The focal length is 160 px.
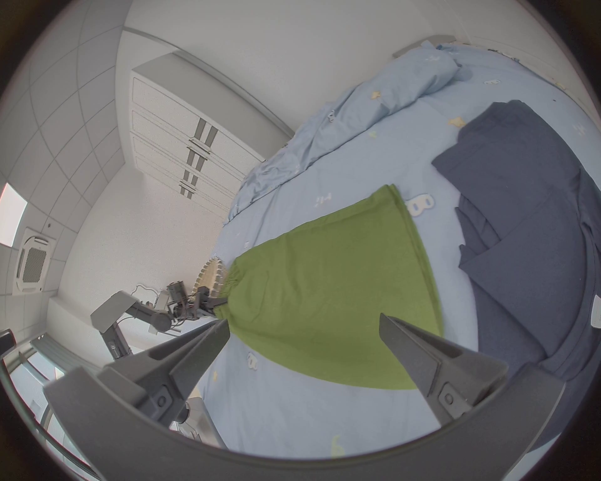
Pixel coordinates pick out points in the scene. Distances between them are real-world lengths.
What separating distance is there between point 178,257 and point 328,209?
3.10 m

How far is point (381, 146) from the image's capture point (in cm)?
32.0

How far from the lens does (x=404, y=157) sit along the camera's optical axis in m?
0.26

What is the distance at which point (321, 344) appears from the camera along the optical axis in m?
0.20

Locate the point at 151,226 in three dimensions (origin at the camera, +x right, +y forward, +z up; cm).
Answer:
(-251.8, 215.4, 24.1)

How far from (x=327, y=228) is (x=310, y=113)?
148.2 centimetres

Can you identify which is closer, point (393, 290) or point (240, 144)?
point (393, 290)

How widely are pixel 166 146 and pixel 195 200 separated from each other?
96.9cm

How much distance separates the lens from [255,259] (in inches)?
17.47

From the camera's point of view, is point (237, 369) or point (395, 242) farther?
point (237, 369)

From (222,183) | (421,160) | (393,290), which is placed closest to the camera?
(393,290)

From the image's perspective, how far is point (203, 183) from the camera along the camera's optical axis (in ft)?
5.68

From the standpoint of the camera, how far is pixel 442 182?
182mm

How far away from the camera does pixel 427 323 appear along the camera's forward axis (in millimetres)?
130

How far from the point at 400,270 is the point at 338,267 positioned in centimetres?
9.4

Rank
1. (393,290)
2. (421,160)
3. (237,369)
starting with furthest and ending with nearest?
(237,369)
(421,160)
(393,290)

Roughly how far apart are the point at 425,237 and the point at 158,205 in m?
3.17

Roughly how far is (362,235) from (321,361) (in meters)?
0.19

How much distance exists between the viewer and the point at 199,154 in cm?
130.7

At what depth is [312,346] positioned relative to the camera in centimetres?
20.4

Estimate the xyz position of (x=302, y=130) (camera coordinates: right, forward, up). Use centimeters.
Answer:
(1.1, 66.0, 50.8)

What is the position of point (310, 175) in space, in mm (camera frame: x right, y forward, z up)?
(36, 515, 216)

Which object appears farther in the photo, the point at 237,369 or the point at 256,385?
the point at 237,369
